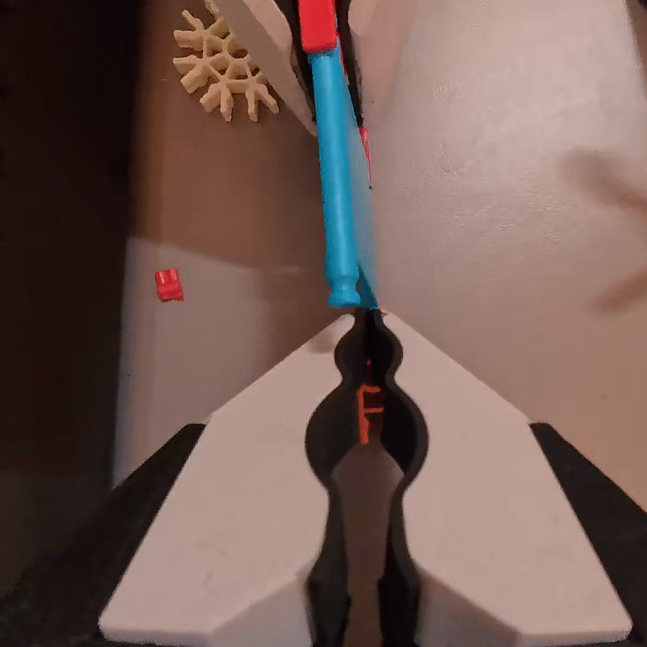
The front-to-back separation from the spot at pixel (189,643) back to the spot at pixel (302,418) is 0.034 m.
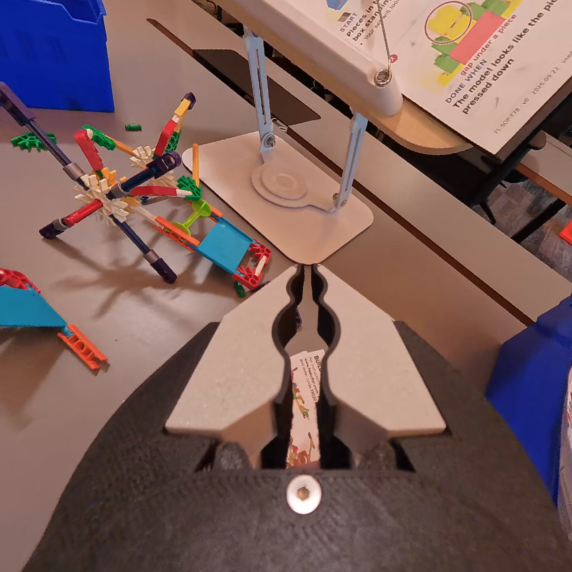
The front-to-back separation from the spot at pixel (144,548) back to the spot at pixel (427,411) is 0.020 m.
